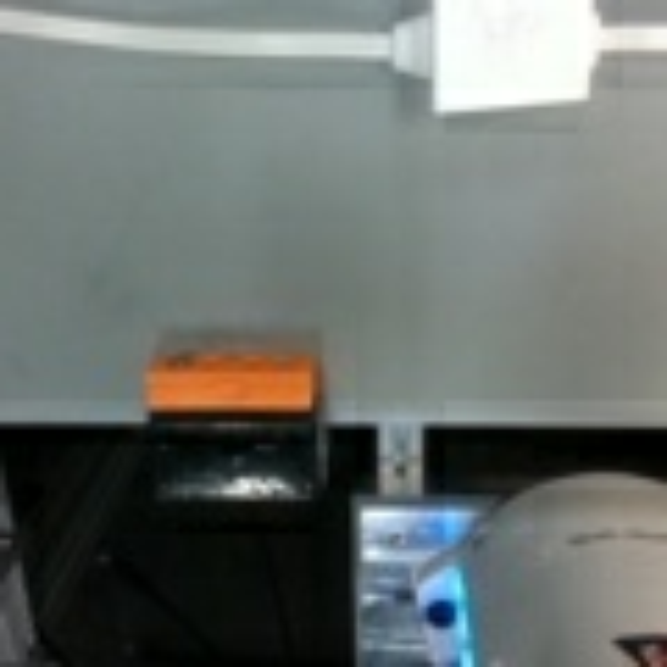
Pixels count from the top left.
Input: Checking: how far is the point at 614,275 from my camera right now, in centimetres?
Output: 28cm.
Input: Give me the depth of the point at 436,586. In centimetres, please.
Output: 45cm.
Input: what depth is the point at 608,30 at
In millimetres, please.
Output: 244mm.
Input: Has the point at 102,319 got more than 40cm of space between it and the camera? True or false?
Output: False.
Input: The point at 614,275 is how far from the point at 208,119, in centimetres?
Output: 14cm.
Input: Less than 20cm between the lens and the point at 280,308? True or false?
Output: False.
